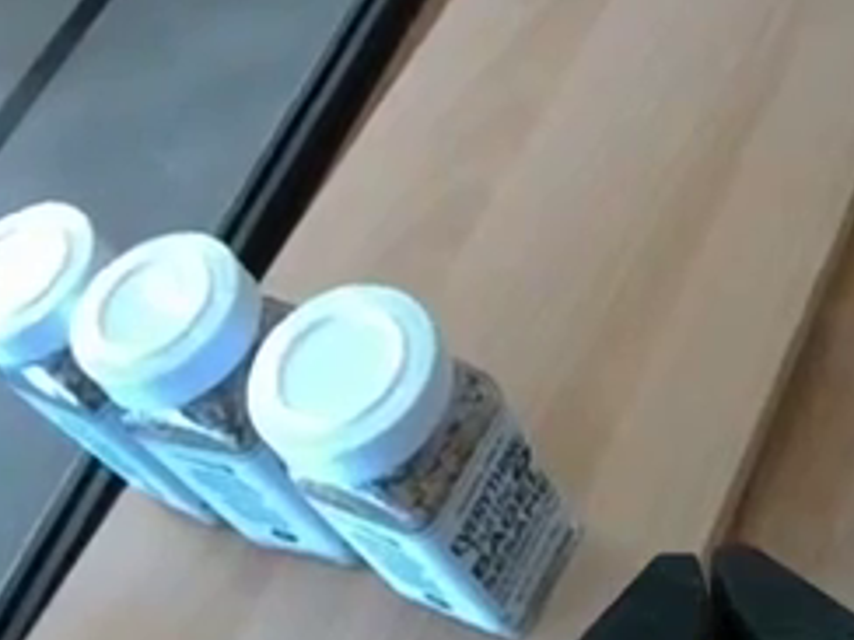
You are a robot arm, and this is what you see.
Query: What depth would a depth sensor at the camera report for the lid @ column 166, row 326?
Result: 26.6 centimetres
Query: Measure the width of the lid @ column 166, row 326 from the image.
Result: 4.2 centimetres
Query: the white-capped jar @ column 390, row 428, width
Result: 5.1 centimetres
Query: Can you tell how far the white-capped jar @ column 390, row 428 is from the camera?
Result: 23.6 centimetres
